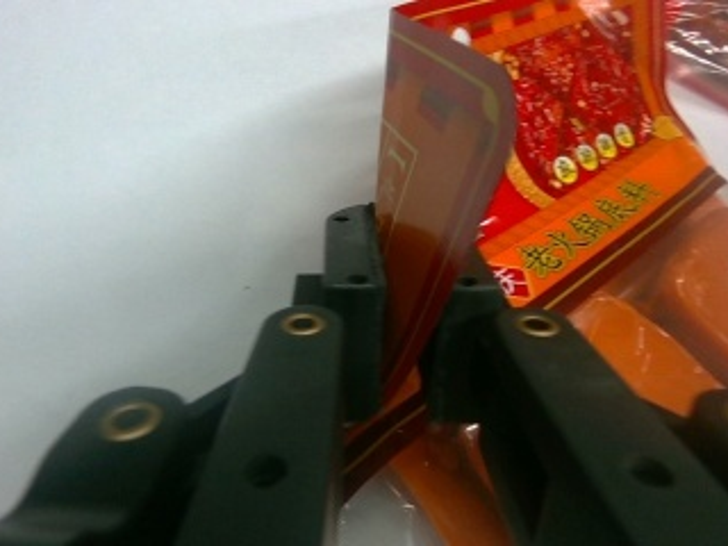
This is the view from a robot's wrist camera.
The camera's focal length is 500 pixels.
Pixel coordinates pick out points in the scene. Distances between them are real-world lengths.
### So how far is the spot at pixel (x=10, y=228) from the spot at pixel (x=21, y=169)? Roughly is fine.
16 mm.

### So how far is the spot at pixel (x=292, y=212) from the spot at pixel (x=126, y=142)?
[1] 44 mm
[2] 24 mm
[3] 13 mm
1

### So how far is the spot at pixel (x=633, y=258) from the spot at pixel (x=265, y=69)?
[1] 113 mm
[2] 31 mm
[3] 216 mm
[4] 59 mm
1

### Looking at this photo, what's the depth of the spot at pixel (x=265, y=69)?
[1] 30 mm
[2] 51 mm
[3] 86 mm
[4] 147 mm
4

